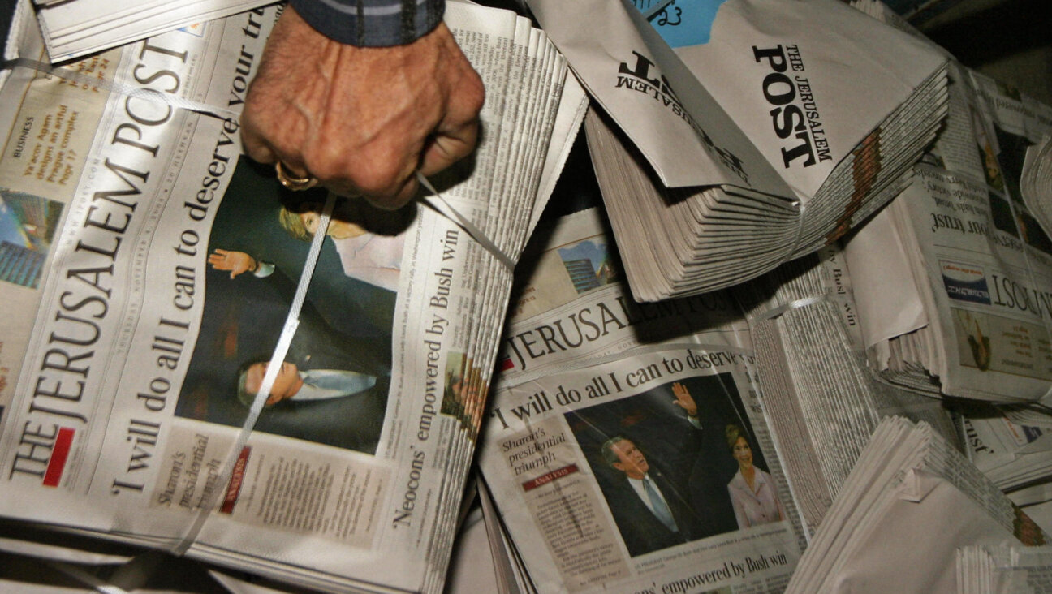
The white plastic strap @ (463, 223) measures 0.006 m across.
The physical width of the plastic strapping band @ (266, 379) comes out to 0.006 m.
